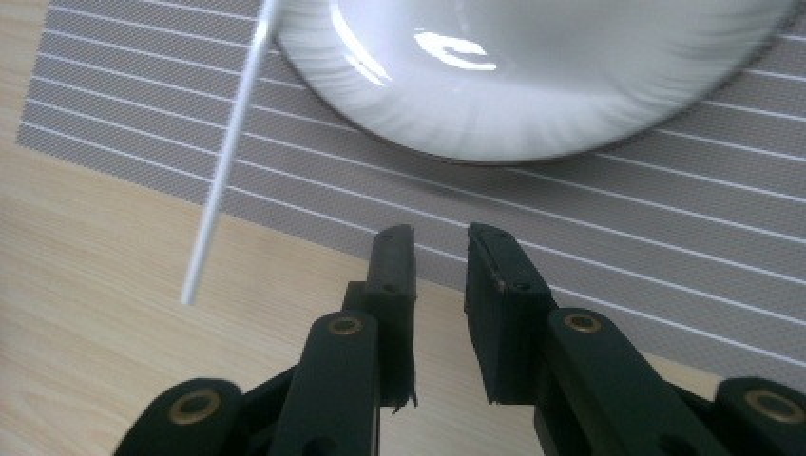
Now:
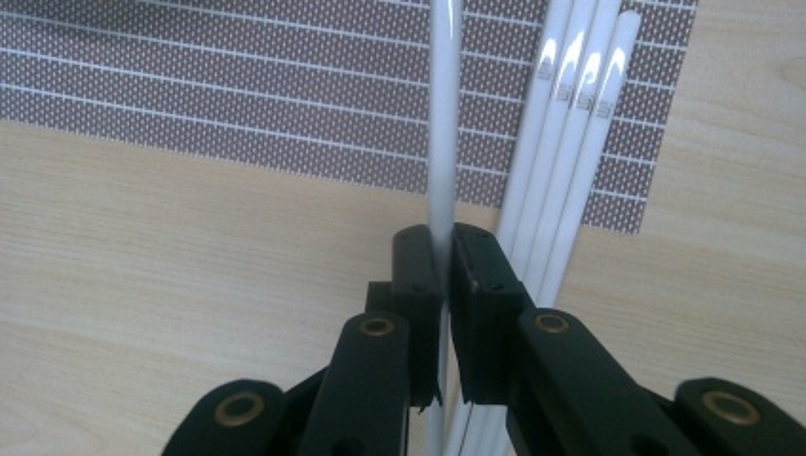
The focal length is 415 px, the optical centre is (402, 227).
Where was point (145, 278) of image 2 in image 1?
[457, 430]
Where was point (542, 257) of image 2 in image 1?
out of view
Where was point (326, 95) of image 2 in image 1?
[694, 281]
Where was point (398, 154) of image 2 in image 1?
[779, 356]
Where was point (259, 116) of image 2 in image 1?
[614, 291]
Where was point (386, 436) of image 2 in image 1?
on the gripper
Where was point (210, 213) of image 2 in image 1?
hidden
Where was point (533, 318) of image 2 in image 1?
on the gripper
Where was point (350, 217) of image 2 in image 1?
hidden
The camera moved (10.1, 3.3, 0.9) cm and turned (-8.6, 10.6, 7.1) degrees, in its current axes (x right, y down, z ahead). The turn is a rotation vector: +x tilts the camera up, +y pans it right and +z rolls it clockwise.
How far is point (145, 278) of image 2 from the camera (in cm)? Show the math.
Match in image 1: (457, 430)
Lens distortion: small
Corrected for the turn = (457, 430) rotated by (8.6, -10.6, -7.1) degrees = (398, 353)
Disparity in x = 398 − 145 = 253 px
Pixels from centre = 398 − 402 = -4 px
Depth = (focal length × move right − pixels from centre × move ahead) / disparity = (415 × 10.1 − (-4) × 0.9) / 253 = (4191.5 − (-3.6)) / 253 = 4195.1 / 253 = 16.6 cm
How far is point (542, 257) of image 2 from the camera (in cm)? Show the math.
Match in image 1: out of view, so can't triangulate
Depth by eye ≈ 14.5 cm
